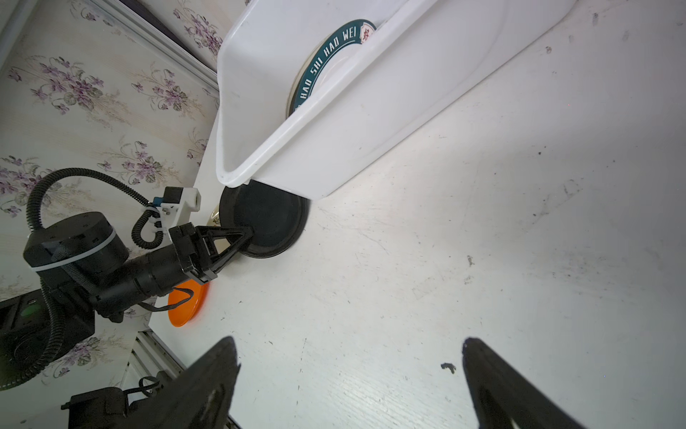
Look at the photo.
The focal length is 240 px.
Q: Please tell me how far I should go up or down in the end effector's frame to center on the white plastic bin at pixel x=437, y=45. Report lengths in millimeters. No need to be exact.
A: Up by 115 millimetres
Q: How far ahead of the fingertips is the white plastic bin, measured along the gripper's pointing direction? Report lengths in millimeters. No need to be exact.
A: About 183 millimetres
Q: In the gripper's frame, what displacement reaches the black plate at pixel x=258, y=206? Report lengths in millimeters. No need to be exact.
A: Left by 157 millimetres, down by 100 millimetres, forward by 336 millimetres
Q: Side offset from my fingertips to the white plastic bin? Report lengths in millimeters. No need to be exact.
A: Right by 80 millimetres
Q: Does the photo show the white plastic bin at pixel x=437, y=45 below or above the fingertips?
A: Above
